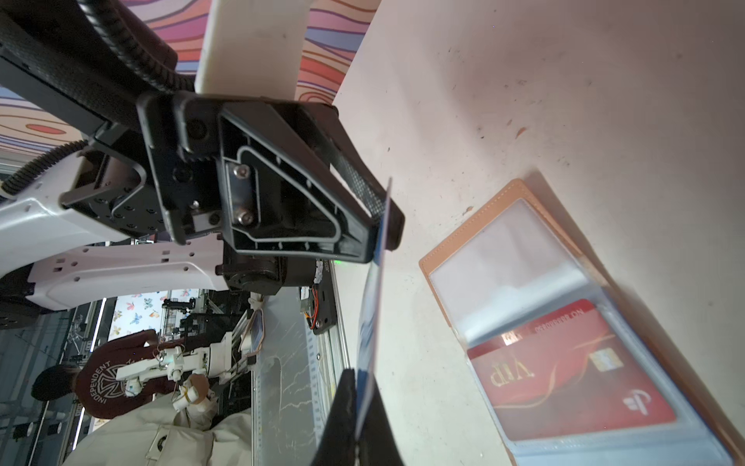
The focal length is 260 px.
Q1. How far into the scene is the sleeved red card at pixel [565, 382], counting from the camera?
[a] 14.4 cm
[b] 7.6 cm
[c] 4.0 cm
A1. a

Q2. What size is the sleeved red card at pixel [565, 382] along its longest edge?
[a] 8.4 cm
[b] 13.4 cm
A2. a

